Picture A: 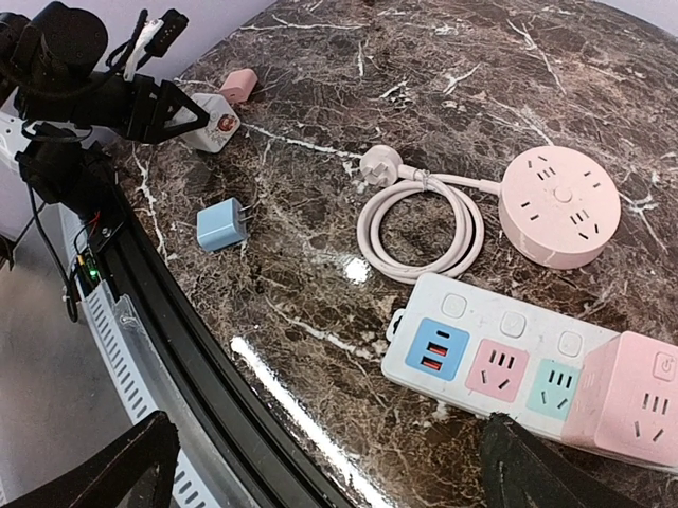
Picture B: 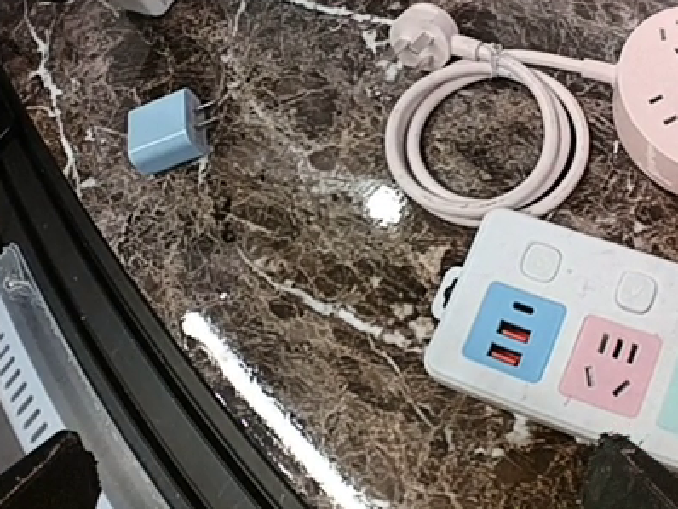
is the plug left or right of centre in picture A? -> Left.
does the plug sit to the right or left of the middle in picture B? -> Left.
